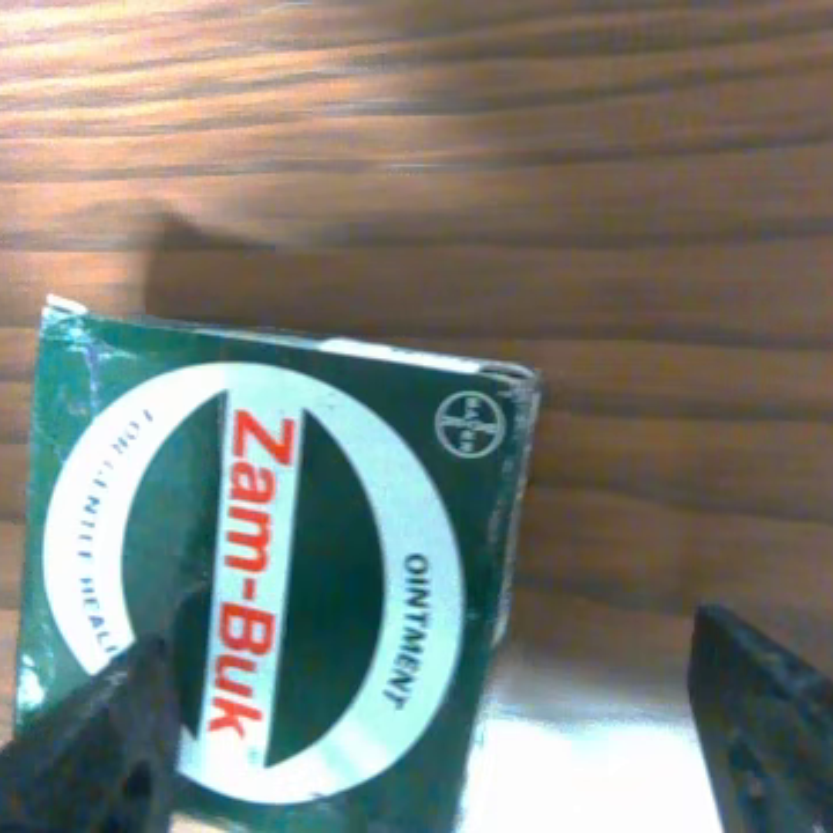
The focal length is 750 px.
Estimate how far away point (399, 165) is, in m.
0.107
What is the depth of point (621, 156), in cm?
10.1
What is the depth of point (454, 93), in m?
0.105
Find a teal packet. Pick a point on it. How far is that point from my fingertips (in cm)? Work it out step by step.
Where the fingertips would meet: at (414, 689), depth ~ 9.5 cm
Teal packet: at (276, 482), depth ~ 8.4 cm
Ahead = object depth - fingertip depth = 8.4 - 9.5 = -1.1 cm
Right of the fingertips ~ -1.5 cm
Down from the fingertips ~ -2.7 cm
Straight-line distance = sqrt(ahead**2 + right**2 + down**2) = sqrt((-1.1)**2 + (-1.5)**2 + (-2.7)**2) = 3.3 cm
